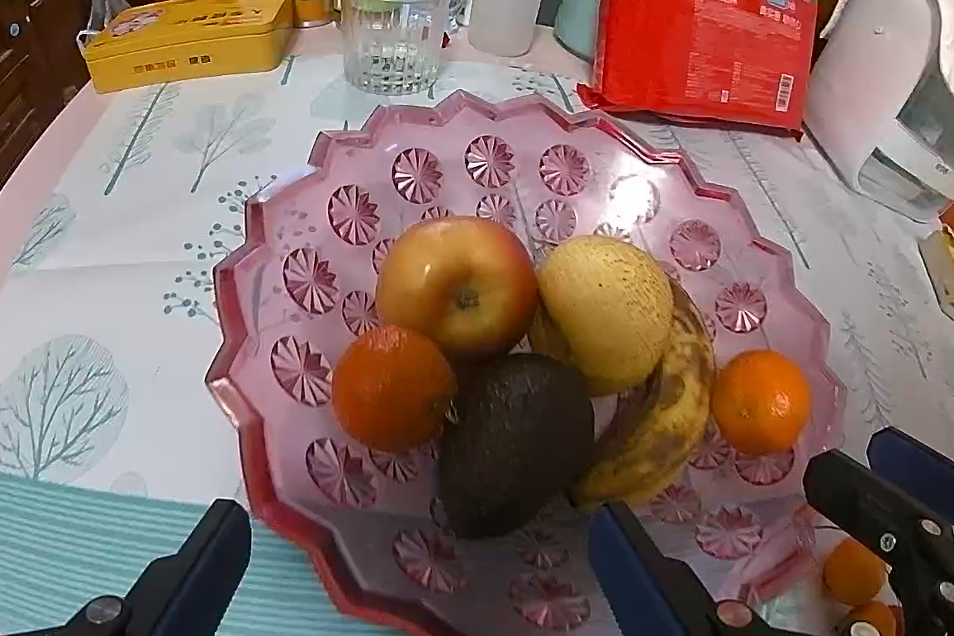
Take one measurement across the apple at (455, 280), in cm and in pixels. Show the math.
Real size ≈ 6.2 cm
Endpoints: (390, 247), (531, 318)
Size in the image = √((531 − 390)² + (318 − 247)²) = 158 px
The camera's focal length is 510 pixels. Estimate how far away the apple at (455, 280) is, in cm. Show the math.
Distance from the camera = focal length × real size / size in the image = 510 × 6.2 / 158 = 20.0 cm
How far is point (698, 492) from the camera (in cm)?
19.4
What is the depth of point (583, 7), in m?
0.378
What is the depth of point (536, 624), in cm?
14.0
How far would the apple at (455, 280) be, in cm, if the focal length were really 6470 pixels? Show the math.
Distance from the camera = focal length × real size / size in the image = 6470 × 6.2 / 158 = 253.9 cm
